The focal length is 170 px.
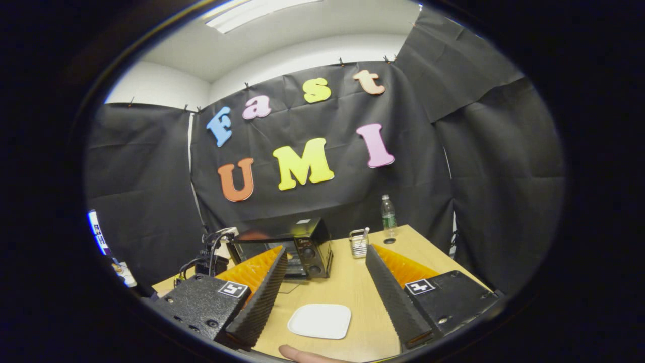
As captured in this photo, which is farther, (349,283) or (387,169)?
(387,169)

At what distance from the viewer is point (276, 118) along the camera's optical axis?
39.48 inches

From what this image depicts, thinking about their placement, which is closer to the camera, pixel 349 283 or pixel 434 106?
pixel 349 283

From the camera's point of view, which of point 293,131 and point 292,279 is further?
point 293,131

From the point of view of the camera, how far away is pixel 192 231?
847 mm

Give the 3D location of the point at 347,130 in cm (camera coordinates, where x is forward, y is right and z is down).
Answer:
(94.0, 14.7, -38.0)

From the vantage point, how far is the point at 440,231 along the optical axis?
0.80 m

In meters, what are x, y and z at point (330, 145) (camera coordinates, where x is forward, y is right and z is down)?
(0.963, 0.044, -0.268)

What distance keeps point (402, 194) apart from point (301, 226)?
0.64 metres

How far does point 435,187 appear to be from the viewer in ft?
2.64

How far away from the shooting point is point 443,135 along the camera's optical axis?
72.4 centimetres

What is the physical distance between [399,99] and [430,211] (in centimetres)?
86.1

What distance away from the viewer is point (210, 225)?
3.312 ft

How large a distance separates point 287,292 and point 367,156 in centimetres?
84.6

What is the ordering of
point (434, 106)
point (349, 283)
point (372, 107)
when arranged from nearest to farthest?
1. point (349, 283)
2. point (434, 106)
3. point (372, 107)

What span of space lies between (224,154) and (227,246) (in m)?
0.84

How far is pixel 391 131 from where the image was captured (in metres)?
0.88

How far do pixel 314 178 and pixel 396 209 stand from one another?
53.6 centimetres

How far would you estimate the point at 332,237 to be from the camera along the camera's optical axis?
0.92m

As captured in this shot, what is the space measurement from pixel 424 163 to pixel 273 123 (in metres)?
1.02

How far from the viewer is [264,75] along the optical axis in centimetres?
110.8

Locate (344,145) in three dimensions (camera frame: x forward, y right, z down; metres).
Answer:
(0.943, 0.125, -0.268)

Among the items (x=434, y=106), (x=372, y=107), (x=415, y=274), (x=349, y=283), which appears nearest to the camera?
(x=415, y=274)
